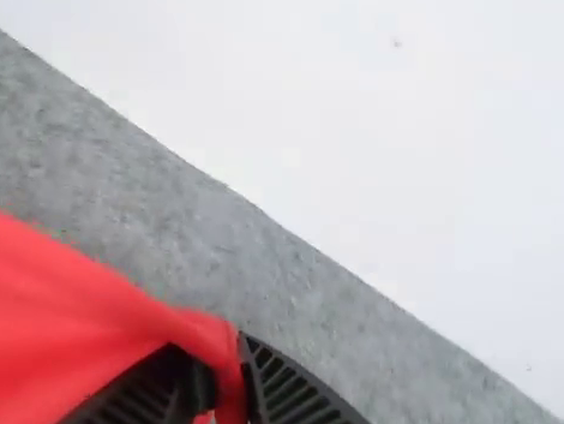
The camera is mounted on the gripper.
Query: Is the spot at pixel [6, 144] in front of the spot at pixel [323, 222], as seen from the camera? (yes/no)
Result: Yes
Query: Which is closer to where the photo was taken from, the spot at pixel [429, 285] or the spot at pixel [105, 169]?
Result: The spot at pixel [105, 169]
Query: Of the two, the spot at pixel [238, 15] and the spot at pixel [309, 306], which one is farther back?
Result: The spot at pixel [309, 306]
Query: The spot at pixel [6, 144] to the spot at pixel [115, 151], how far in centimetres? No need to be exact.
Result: Roughly 5 cm
